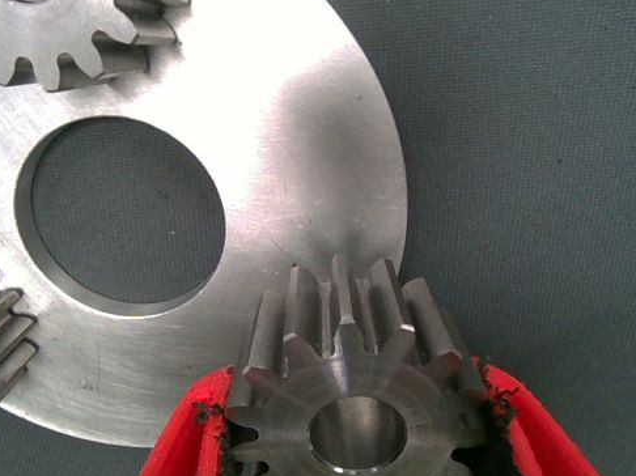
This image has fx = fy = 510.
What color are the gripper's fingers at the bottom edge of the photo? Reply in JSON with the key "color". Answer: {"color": "red"}
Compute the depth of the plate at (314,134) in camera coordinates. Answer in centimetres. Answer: Approximately 11.0 cm
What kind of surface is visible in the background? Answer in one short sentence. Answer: It is a dark gray surface with a fine texture.
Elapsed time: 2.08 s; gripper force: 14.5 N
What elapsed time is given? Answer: 2.08 s
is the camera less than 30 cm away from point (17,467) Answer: Yes
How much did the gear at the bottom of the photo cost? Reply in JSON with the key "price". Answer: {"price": "cannot be determined from the photo"}
